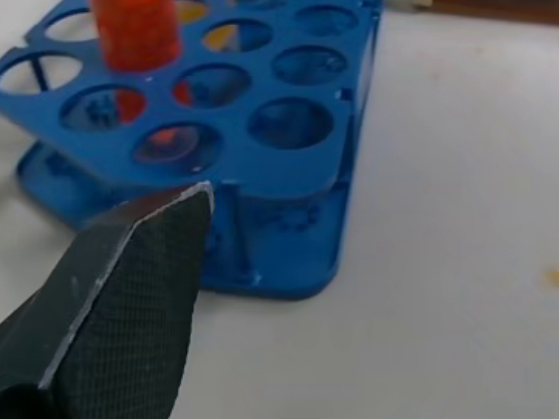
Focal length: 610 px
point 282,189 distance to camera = 17cm.
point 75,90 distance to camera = 22cm.
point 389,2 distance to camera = 35cm.
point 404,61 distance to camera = 30cm.
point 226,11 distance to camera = 26cm.
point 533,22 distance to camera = 33cm.
